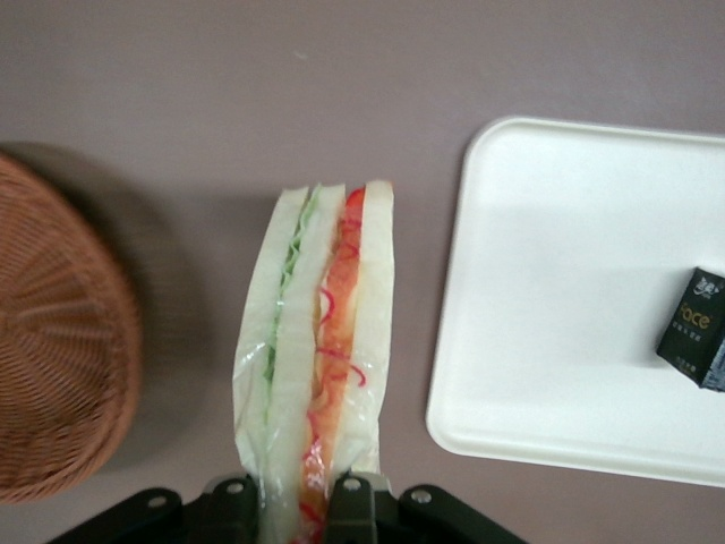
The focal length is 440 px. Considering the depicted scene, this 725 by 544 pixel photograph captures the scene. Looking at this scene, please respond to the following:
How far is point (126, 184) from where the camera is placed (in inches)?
13.33

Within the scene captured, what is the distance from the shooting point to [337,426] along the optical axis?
4.98 inches

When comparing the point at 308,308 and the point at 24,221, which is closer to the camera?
the point at 308,308

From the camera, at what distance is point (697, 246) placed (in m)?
0.32

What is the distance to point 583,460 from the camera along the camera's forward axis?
36.9 cm

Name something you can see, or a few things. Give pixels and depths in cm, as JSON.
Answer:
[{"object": "basket", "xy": [57, 353], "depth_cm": 36.4}, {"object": "tray", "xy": [544, 285], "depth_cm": 33.3}, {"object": "sandwich", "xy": [318, 340], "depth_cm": 13.8}]

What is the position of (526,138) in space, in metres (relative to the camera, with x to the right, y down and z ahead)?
(0.113, -0.097, 0.307)

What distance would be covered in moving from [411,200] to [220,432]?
0.26 metres

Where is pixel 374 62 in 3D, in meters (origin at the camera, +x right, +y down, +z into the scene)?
(0.006, -0.149, 0.304)

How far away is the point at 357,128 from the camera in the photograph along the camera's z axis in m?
0.32

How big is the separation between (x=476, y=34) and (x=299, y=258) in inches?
9.10

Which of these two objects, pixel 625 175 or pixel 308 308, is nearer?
pixel 308 308

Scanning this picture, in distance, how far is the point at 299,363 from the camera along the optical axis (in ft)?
0.44

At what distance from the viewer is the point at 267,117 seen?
0.32 meters

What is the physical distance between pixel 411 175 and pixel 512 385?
18.7 cm

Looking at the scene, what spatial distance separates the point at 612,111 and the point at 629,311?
0.15 metres

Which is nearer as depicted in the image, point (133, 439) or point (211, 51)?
point (211, 51)

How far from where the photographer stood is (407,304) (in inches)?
13.69
